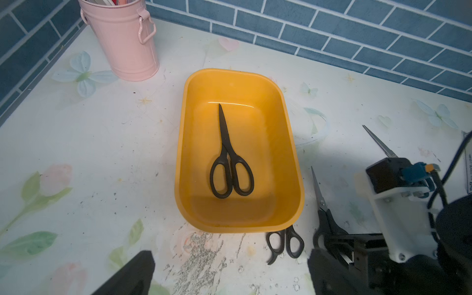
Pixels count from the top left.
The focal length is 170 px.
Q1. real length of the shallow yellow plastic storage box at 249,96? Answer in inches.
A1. 9.6 inches

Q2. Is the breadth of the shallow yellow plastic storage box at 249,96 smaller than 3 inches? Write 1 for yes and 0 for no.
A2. 0

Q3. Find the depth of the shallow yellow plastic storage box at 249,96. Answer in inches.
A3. 12.8 inches

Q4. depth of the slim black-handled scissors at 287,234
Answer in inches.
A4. 9.8 inches

